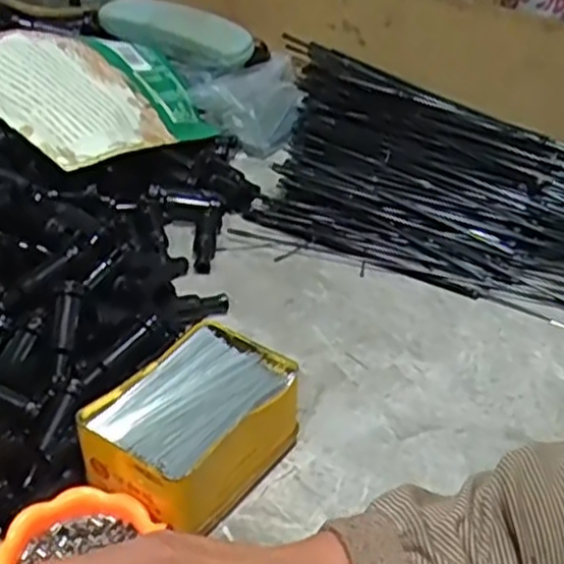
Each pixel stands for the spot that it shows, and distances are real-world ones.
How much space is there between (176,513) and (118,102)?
0.420 metres

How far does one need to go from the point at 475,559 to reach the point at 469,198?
1.392 feet

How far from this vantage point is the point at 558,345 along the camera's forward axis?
55.6 centimetres

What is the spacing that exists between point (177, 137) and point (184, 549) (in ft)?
1.665

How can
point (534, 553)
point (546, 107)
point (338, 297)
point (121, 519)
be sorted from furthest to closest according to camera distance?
point (546, 107) > point (338, 297) > point (121, 519) > point (534, 553)

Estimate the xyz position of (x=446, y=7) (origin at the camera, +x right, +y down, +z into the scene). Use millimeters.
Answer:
(166, -275, 770)

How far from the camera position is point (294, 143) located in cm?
75.1

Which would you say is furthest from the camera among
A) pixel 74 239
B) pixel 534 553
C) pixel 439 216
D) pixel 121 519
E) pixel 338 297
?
pixel 439 216

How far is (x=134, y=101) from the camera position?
714 millimetres

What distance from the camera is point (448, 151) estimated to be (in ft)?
2.332

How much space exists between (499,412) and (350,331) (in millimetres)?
126

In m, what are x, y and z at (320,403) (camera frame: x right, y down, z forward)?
(0.025, 0.081, 0.496)

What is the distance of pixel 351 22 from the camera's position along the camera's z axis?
0.862 metres

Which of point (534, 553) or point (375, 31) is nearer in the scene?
point (534, 553)

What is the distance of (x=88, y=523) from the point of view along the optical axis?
399 millimetres

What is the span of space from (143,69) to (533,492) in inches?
23.18

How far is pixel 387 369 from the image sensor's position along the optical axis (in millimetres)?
532

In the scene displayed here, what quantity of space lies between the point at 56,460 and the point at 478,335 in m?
0.317

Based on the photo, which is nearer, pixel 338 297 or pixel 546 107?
pixel 338 297

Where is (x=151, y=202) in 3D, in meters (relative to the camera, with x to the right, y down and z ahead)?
(-0.114, -0.069, 0.678)

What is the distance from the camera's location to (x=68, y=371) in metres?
0.482

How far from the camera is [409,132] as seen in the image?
2.410ft

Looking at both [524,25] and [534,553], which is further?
[524,25]
